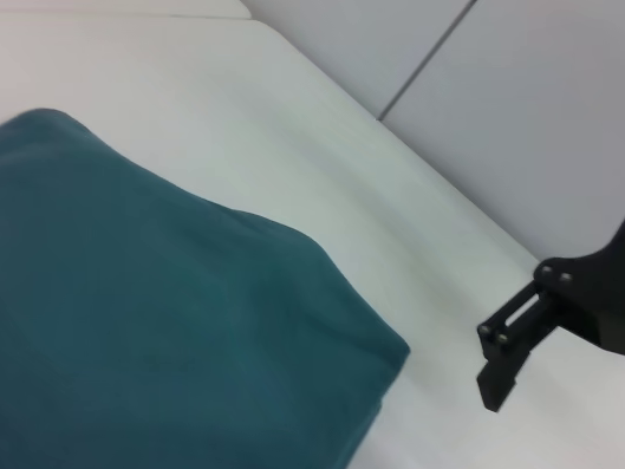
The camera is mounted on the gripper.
Of the spot at pixel (183, 24) and the spot at pixel (110, 336), the more remote from the camera is the spot at pixel (183, 24).
Of the spot at pixel (417, 41) and the spot at pixel (161, 277), the more remote from the camera is the spot at pixel (417, 41).
Of the spot at pixel (345, 228) and the spot at pixel (462, 41), the more remote from the camera is the spot at pixel (462, 41).
The actual distance between the spot at pixel (345, 228) and the spot at pixel (183, 24) is close to 0.260 m.
